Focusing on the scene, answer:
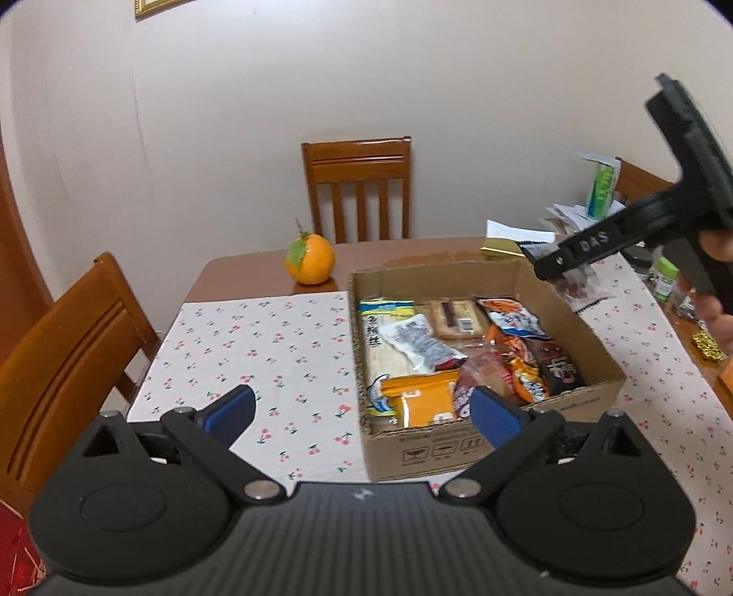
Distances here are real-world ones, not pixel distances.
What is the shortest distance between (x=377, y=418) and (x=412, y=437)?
76 mm

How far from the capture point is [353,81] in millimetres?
1007

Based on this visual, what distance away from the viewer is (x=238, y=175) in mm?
1166

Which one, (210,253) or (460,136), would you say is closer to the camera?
(460,136)

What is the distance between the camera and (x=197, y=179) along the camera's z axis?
1.15 metres

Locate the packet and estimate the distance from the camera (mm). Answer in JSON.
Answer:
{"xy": [580, 287], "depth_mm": 219}

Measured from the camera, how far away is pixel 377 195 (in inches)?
47.49

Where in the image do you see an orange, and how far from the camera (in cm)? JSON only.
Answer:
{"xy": [309, 258], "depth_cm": 51.1}

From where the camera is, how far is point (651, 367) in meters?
0.34

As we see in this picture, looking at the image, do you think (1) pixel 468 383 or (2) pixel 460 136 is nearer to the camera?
(1) pixel 468 383

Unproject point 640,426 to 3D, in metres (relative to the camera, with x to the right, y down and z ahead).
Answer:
(0.315, 0.133, 0.272)

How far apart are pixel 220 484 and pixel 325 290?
0.47 meters

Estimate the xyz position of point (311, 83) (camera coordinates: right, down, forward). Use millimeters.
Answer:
(-176, -784, 996)

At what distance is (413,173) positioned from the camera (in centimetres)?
121.8

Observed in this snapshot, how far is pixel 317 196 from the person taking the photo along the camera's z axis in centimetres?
115.7

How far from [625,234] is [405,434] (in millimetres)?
192

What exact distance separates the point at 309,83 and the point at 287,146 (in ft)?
0.82

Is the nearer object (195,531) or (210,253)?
(195,531)

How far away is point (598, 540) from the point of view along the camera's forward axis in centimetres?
3.7
